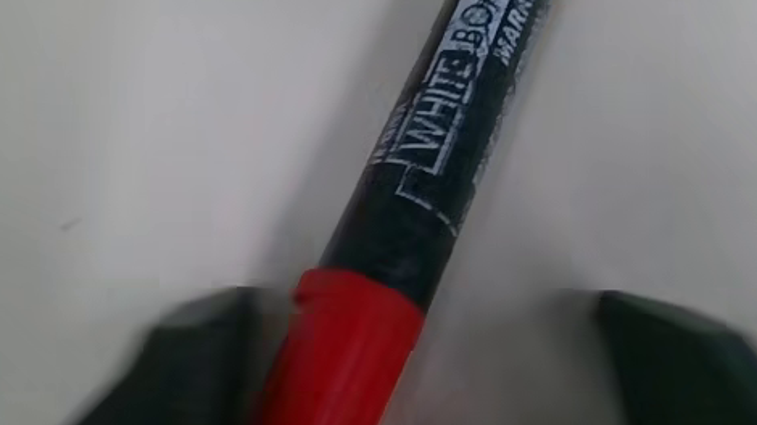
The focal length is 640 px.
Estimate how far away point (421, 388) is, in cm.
9.8
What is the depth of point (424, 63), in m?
0.100
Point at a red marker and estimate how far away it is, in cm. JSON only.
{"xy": [363, 303], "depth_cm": 8.5}
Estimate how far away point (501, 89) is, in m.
0.098
